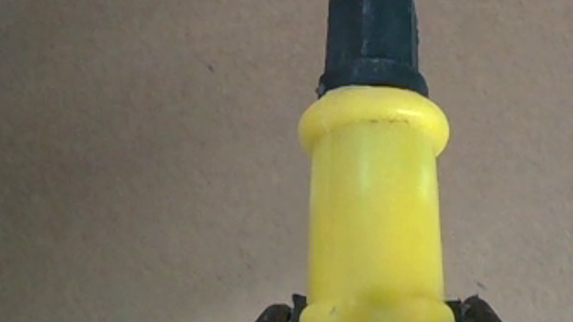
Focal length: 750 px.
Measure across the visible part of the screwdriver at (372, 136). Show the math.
Physical size ≈ 1.9 cm
Edges: (300, 136), (448, 136)
Apparent size = 448 − 300 = 148 px
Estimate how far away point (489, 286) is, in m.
0.194
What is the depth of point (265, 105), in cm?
17.3
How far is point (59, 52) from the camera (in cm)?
15.8
